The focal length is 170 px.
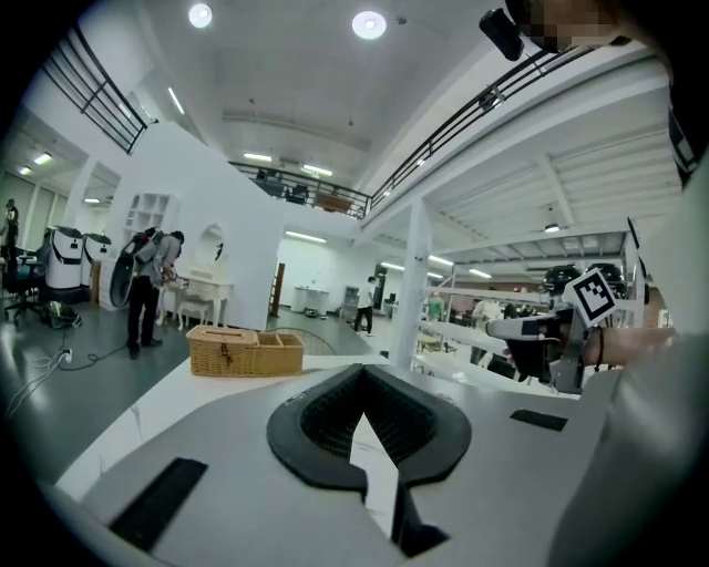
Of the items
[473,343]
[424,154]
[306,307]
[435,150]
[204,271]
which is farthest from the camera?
[306,307]

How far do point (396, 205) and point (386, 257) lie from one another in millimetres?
3011

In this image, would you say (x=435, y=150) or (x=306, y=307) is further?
(x=306, y=307)

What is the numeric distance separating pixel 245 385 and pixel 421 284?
207.3 centimetres

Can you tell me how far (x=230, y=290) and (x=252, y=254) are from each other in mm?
638

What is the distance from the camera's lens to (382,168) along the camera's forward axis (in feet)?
17.172

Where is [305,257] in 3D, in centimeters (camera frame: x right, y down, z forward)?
(-171.1, -78.0, 510.9)

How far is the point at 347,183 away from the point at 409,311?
7.713 meters

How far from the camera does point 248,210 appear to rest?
225.7cm

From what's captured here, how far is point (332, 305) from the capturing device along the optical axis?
5416mm

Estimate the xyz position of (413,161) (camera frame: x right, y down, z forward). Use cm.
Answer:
(112.5, -251.9, 294.8)

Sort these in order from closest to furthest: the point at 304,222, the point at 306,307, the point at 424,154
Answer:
the point at 424,154, the point at 304,222, the point at 306,307

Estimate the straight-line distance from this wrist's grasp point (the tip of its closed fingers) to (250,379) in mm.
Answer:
423

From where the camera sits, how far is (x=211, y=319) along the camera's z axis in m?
1.827

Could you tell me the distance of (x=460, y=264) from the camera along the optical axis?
2.165 metres

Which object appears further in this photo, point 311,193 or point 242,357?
point 311,193

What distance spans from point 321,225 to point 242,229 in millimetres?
2447

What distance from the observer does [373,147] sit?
16.762 feet

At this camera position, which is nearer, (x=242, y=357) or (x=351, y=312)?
(x=242, y=357)

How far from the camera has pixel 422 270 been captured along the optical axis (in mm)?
2084

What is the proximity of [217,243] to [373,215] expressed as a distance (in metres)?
3.120

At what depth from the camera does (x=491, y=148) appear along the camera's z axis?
1.084 metres

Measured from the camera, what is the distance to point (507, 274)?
490.7cm

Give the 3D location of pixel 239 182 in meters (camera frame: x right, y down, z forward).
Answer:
(-1.958, -1.641, 2.159)

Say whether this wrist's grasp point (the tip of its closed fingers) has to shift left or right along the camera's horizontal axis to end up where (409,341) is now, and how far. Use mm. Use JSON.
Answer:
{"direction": "right", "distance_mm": 629}

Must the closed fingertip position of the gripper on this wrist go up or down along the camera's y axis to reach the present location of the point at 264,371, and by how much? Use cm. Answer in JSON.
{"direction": "down", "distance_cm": 18.5}

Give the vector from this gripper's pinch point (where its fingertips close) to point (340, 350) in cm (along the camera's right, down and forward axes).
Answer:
(-30.9, 104.2, 244.4)
